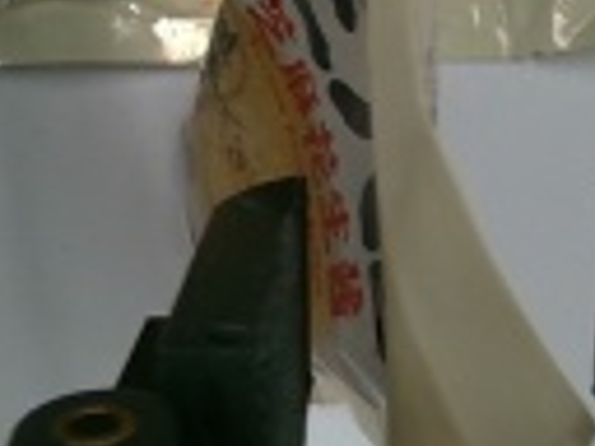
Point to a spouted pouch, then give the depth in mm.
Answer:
[416, 216], 91 mm

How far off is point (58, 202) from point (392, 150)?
0.15m

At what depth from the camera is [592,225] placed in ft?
0.80

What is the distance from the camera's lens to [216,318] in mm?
78

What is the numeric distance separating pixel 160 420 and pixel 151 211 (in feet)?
0.52

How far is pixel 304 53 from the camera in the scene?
11.7 cm

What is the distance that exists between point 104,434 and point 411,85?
0.129 feet

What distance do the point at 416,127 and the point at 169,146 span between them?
0.478 ft

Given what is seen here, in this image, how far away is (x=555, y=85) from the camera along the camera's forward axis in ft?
0.82

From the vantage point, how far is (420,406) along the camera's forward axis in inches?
3.70

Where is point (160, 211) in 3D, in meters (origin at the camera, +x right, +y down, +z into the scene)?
(-0.030, -0.003, 0.227)

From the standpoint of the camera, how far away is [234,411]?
0.07 metres

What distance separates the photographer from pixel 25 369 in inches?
8.55

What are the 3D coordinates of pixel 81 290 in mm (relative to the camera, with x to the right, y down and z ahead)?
(-46, 14, 221)

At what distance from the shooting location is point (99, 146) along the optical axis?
227 mm
